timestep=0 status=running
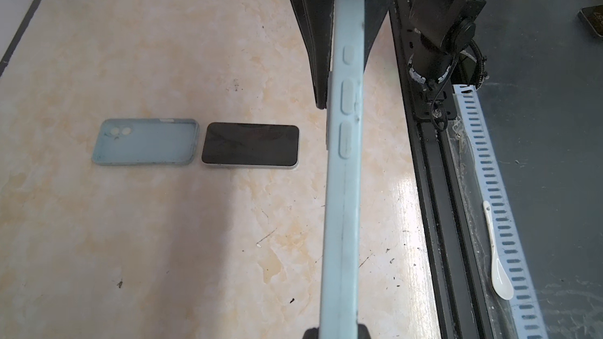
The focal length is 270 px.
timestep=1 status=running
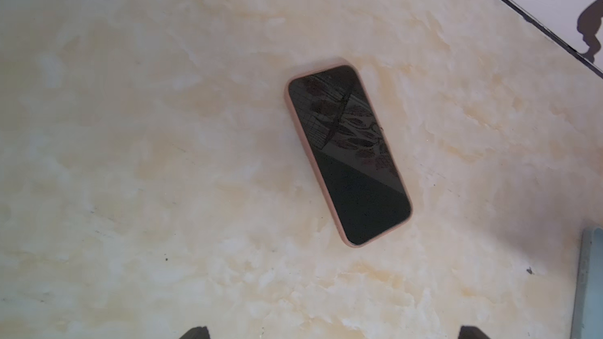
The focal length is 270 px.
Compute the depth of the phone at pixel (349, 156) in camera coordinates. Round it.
Depth: 24 cm.
